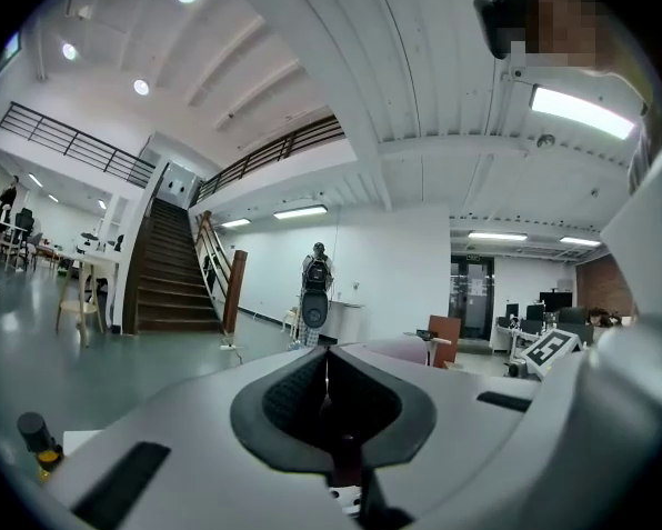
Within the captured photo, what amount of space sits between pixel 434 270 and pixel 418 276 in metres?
0.268

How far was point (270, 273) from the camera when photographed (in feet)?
12.206

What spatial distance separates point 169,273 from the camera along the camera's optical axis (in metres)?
2.164

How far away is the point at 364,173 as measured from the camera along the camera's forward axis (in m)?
2.235

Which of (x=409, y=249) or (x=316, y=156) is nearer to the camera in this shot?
(x=316, y=156)

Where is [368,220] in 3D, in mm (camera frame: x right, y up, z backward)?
(672, 799, -2935)

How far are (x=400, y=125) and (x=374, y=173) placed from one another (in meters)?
0.630

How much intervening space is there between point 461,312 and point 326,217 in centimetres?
457.6

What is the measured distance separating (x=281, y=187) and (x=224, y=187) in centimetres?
223.1

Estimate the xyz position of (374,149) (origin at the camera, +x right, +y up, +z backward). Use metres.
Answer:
(0.458, 1.179, -1.495)

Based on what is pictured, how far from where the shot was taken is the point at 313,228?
3.432 meters

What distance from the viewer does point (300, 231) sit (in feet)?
11.716

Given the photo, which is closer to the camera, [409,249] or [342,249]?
[409,249]

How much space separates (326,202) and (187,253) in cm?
311.7

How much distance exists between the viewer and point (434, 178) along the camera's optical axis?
200.5cm

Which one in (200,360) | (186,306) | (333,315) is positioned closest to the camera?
(200,360)

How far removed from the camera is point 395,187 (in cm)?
239.8

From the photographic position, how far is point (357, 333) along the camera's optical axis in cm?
234.5

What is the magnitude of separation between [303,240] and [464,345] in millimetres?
5073

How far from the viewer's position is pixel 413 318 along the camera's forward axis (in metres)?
2.329

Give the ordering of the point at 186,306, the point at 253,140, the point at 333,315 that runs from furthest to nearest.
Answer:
the point at 253,140 > the point at 333,315 > the point at 186,306

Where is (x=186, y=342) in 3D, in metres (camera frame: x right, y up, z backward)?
(-1.665, -0.911, -1.458)

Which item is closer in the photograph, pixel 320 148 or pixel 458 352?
pixel 320 148
